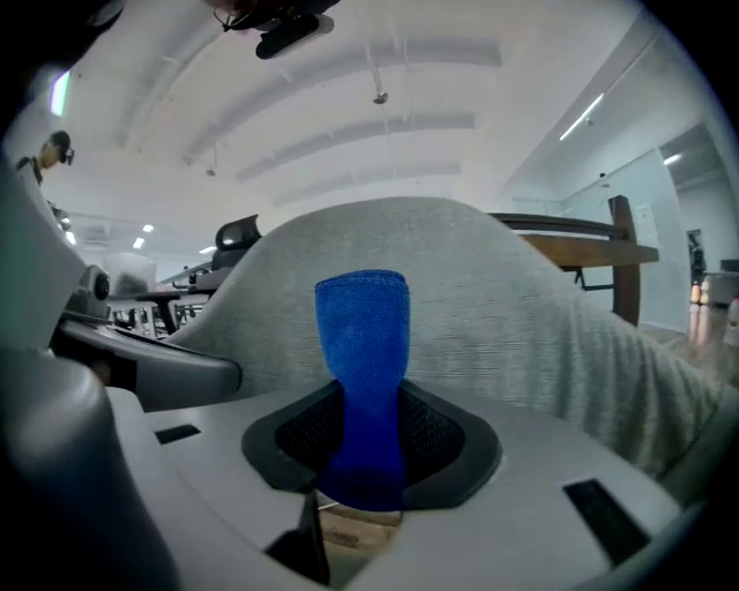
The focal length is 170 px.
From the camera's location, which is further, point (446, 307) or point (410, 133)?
point (410, 133)

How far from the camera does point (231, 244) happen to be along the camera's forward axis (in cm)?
81.1

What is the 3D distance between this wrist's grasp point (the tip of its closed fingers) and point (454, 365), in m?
0.069

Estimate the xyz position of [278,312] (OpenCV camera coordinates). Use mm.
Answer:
(-92, 18, 161)

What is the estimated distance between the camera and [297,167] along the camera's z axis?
10.672 ft

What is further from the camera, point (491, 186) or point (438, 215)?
point (491, 186)

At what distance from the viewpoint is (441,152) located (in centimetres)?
307.3

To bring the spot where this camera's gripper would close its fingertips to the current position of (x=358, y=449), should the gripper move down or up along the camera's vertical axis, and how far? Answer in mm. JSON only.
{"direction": "down", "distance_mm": 38}

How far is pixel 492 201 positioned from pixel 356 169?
302.4 cm

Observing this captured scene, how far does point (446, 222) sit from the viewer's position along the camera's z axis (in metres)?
0.141

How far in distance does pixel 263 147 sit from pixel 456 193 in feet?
15.449

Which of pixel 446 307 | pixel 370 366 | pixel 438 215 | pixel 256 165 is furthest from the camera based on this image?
pixel 256 165

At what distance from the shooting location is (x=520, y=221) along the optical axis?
26.74 inches

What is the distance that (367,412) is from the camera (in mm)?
84

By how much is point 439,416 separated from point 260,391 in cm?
17.4

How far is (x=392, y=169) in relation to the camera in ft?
11.952

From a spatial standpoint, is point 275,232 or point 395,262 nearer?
point 395,262

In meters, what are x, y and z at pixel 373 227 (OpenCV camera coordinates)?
(0.002, -0.064, 0.165)

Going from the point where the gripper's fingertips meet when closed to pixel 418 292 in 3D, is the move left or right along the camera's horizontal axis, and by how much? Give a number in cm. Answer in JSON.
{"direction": "right", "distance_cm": 4.4}

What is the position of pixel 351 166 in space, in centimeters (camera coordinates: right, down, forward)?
(-46.7, -292.5, 349.8)

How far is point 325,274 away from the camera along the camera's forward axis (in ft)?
0.537

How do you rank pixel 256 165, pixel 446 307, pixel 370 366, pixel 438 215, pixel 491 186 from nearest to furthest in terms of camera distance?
pixel 370 366 → pixel 446 307 → pixel 438 215 → pixel 491 186 → pixel 256 165

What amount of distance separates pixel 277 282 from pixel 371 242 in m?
0.103

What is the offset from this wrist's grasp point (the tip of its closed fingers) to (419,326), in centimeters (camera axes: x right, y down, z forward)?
(4.4, -2.8, 2.6)

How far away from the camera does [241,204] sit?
3.785 m

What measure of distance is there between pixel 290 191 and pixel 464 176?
14.189 ft

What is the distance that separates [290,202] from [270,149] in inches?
71.73
